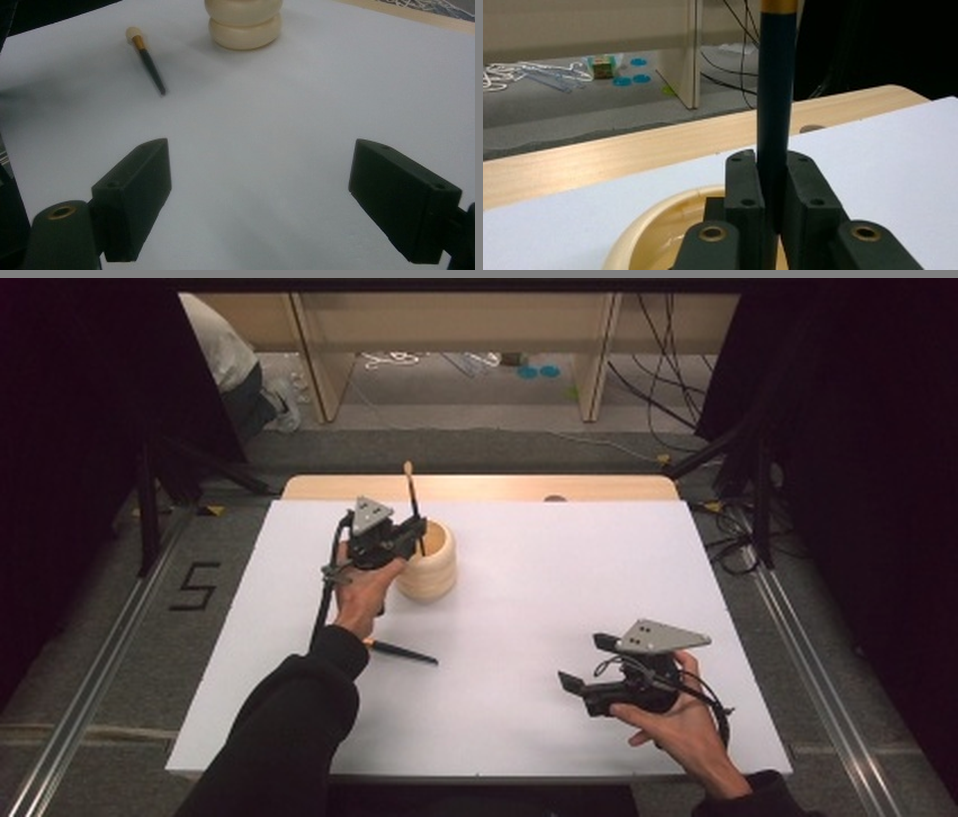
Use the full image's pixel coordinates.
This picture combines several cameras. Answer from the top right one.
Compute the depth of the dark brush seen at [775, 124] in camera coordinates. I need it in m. About 0.091 metres.
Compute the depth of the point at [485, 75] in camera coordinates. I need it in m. About 1.933 metres.
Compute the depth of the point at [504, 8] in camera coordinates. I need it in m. About 1.234 metres.
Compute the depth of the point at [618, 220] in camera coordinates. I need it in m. About 0.266 metres.
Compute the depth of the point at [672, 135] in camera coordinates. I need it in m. About 0.405 metres.
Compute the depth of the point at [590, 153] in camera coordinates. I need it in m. About 0.368 metres.
